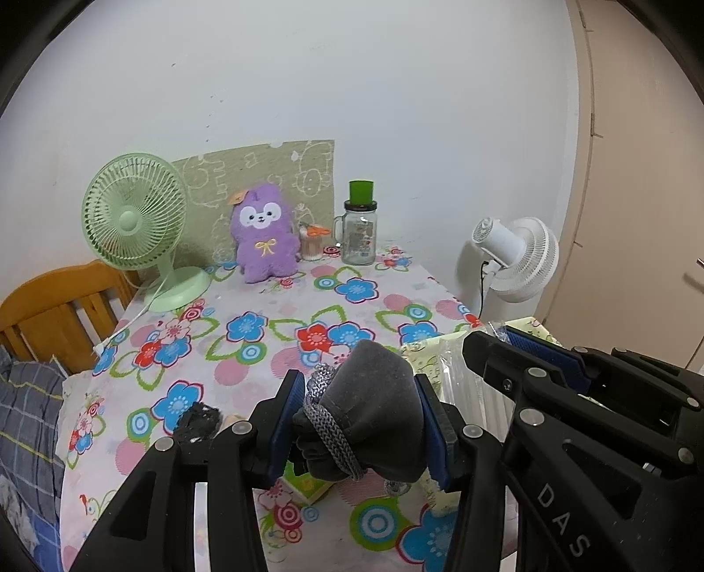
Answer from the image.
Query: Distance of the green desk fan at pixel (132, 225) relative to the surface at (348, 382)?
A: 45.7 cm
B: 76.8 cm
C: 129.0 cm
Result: A
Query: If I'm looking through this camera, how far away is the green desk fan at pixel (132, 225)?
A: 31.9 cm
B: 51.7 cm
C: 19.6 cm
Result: A
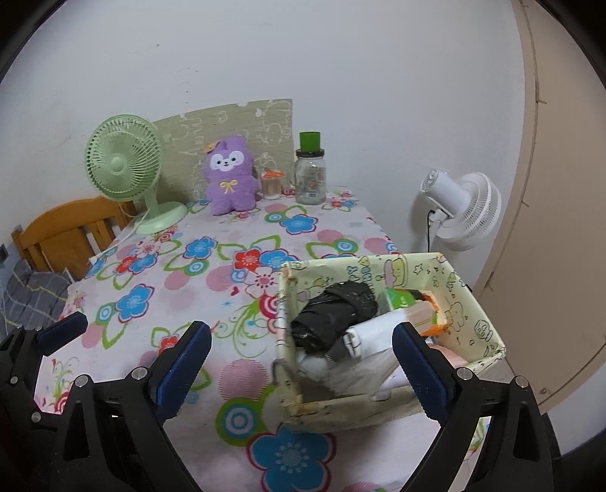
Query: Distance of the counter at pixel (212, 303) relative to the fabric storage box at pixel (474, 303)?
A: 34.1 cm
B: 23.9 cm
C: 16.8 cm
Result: A
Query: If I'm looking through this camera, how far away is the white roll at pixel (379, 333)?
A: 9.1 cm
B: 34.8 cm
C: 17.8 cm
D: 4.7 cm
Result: C
